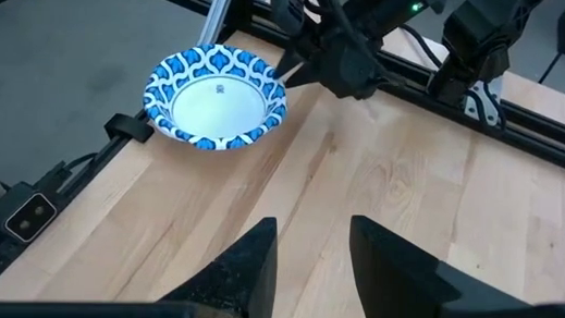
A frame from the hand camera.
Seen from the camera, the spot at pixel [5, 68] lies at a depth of 1.58 m.
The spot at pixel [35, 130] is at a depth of 1.41 m.
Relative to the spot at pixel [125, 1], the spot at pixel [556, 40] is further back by 0.45 m.
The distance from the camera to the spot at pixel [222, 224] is 0.40 m.
